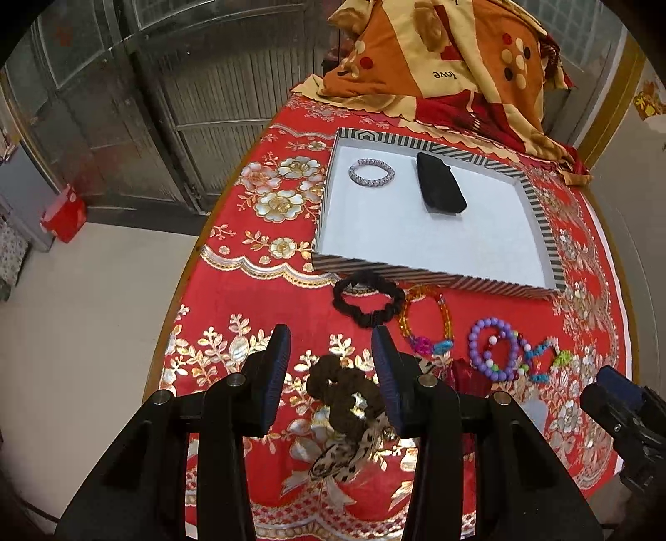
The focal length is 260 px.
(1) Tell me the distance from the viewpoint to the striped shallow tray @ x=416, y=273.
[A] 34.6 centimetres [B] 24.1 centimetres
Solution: [B]
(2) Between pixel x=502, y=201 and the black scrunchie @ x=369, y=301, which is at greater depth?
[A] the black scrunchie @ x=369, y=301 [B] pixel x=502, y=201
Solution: [B]
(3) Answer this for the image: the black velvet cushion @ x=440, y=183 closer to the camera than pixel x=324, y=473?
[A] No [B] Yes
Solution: [A]
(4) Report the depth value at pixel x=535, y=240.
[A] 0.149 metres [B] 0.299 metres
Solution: [B]
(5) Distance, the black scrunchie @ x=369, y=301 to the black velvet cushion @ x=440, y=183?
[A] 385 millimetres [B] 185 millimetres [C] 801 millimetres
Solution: [B]
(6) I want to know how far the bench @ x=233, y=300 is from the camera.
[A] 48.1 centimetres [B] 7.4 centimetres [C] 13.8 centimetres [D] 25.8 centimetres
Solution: [D]
